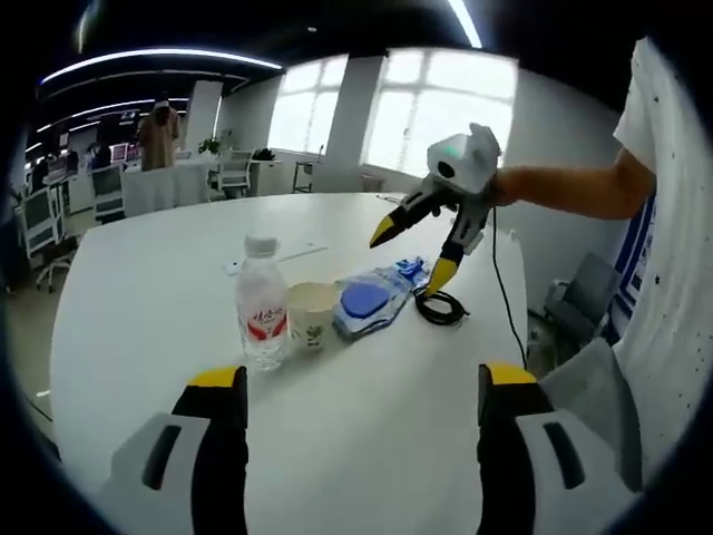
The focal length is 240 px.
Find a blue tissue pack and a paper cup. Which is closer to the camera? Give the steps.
Blue tissue pack: pixel (374, 295), depth ~ 45.5 cm
Paper cup: pixel (313, 301), depth ~ 29.4 cm
Depths: 29.4 < 45.5
Closer to the camera: paper cup
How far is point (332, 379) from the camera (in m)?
0.279
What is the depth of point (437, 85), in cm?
204.1
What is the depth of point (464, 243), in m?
0.252
